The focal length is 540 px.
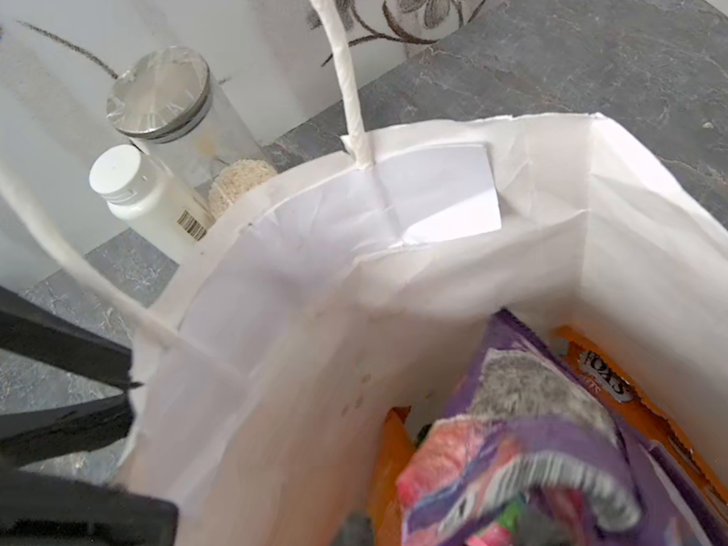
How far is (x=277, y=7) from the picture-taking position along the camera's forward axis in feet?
1.59

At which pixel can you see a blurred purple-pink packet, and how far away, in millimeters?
[514,464], 164 millimeters

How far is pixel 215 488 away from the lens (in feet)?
0.62

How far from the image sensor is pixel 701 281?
0.15 metres

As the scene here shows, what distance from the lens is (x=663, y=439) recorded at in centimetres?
26.0

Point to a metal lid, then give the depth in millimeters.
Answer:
(165, 104), 362 millimeters

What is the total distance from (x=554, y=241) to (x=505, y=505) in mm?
91

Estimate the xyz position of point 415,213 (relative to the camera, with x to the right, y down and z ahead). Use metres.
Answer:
(0.019, -0.019, 0.185)

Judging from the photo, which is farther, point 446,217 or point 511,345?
point 511,345

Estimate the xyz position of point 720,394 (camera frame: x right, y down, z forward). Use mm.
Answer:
(137, 44, 196)

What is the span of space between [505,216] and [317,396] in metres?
0.11

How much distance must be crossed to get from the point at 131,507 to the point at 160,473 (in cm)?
3.2

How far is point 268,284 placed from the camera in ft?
0.62

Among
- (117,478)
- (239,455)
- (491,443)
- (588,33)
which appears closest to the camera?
(117,478)

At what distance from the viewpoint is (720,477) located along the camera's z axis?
9.58 inches

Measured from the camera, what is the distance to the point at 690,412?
0.762 feet

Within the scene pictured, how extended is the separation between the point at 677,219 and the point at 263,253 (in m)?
0.12

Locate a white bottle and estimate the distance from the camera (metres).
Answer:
[145, 197], 0.426 metres

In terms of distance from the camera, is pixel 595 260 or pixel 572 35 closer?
pixel 595 260

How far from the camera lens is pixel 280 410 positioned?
21.7cm
